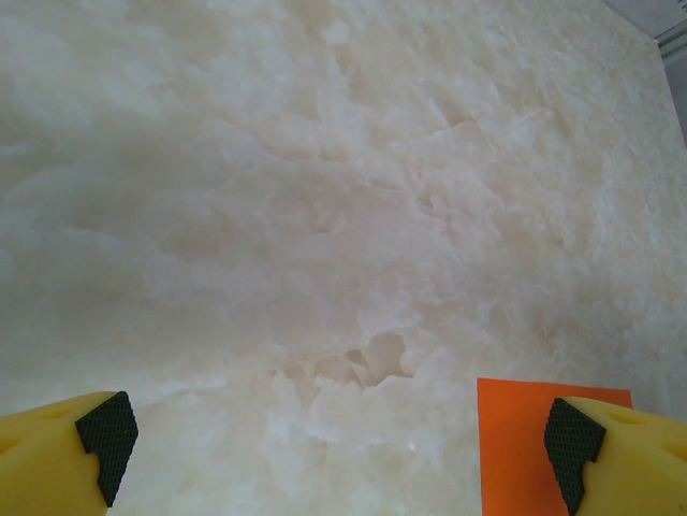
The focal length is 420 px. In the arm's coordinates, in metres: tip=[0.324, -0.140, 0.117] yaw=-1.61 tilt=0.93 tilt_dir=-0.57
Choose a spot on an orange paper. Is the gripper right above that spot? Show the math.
Orange paper: pixel (519, 481)
Going straight down, the gripper lands at: (200, 404)
Offset right in the image ≈ 0.206 m
Offset up in the image ≈ -0.048 m
Image right, in the arm's axes = (cos(yaw), sin(yaw)) = (cos(-1.61), sin(-1.61)) = (-0.039, -0.999)
Image up, in the arm's axes = (-sin(yaw), cos(yaw)) = (0.999, -0.039)
Move = offset right × image right + offset up × image up = 0.206 × (-0.039, -0.999) + (-0.048) × (0.999, -0.039) = (-0.056, -0.204) m
Target = tip + move = (0.324, -0.140) + (-0.056, -0.204) = (0.268, -0.344) m
Length of the move = √((-0.056)² + (-0.204)²) = 0.212 m
Lined up (within 0.02 m)? 0.212 ≥ 0.02, so no
